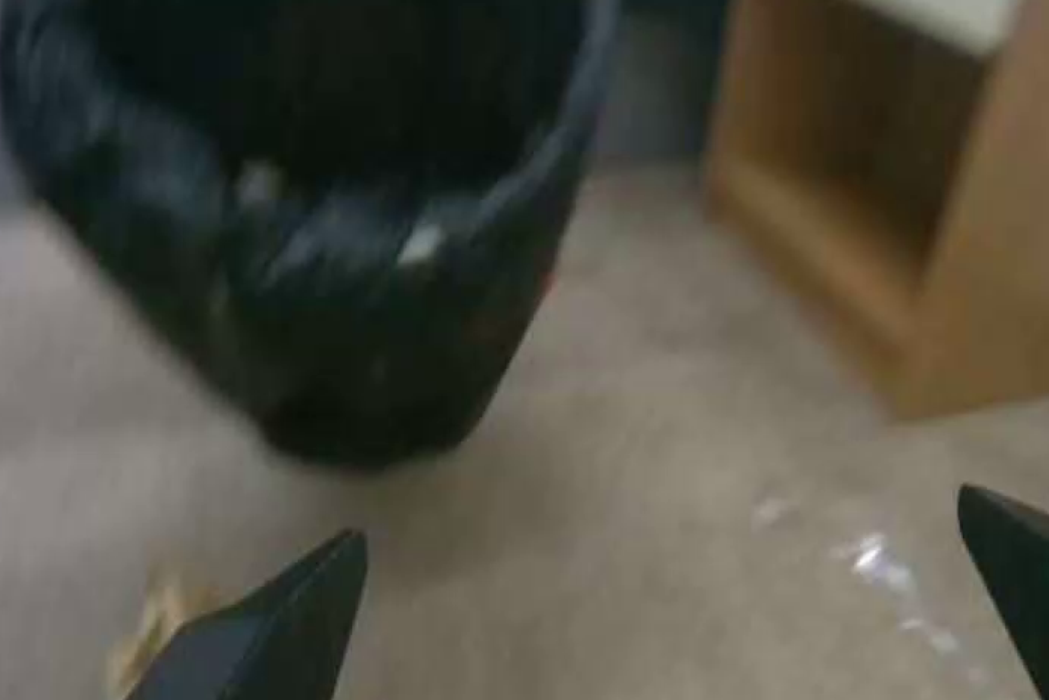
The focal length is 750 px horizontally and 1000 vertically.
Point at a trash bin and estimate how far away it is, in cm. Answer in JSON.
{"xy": [306, 244], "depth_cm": 28.4}
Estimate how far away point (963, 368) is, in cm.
78.3
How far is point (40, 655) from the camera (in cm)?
40.8
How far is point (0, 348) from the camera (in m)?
0.559
